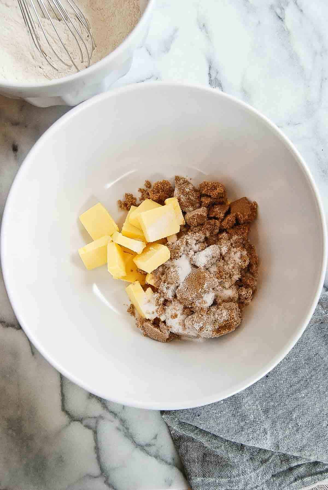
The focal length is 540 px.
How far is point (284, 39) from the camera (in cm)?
44.8
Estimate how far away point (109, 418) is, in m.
0.471
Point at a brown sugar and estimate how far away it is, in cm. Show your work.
Location: (201, 262)
Edge pixels: (193, 337), (210, 182)
Span in pixels = √((210 − 193)² + (337 − 182)²) = 156 px
Real span ≈ 12.1 cm
Depth = focal length × real span / span in pixels = 540 × 12.1 / 156 = 41.9 cm
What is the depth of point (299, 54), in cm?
44.9
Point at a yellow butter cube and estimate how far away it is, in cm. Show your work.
Location: (159, 223)
Edge pixels: (141, 228), (176, 218)
Span in pixels = √((176 − 141)² + (228 − 218)²) = 36 px
Real span ≈ 2.8 cm
Depth = focal length × real span / span in pixels = 540 × 2.8 / 36 = 42.0 cm
